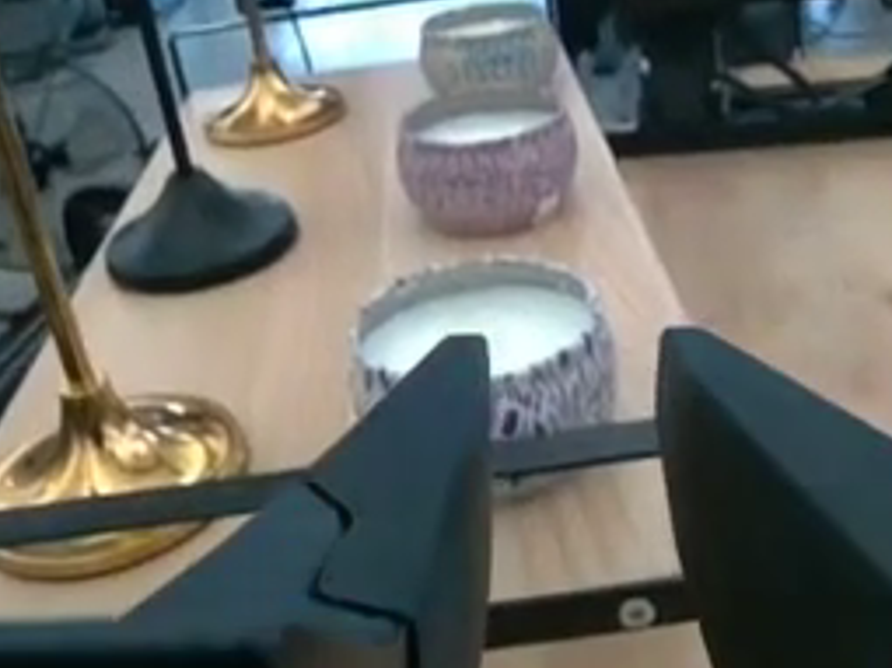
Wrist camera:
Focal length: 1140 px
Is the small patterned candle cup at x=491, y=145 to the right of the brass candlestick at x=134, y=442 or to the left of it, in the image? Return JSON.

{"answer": "right"}

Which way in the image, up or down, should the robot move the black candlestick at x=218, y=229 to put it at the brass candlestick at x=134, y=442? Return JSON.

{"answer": "down"}

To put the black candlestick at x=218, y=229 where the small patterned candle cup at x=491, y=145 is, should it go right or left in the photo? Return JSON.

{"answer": "right"}

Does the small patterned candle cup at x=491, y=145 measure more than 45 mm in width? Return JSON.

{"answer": true}

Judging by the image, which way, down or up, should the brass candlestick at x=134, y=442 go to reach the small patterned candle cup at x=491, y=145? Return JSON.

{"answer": "up"}

